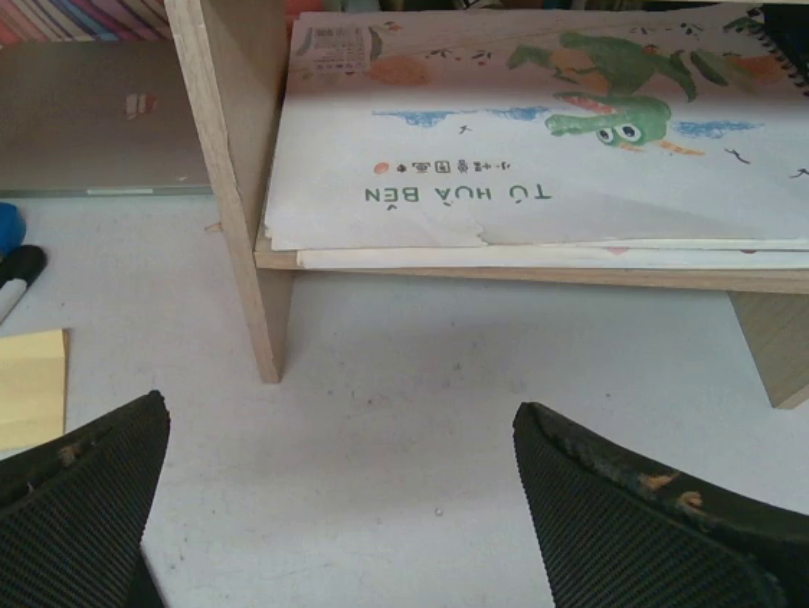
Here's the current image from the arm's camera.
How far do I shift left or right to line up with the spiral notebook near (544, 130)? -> Something like 9.8 cm right.
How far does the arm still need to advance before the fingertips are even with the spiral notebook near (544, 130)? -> That'd be 18.0 cm.
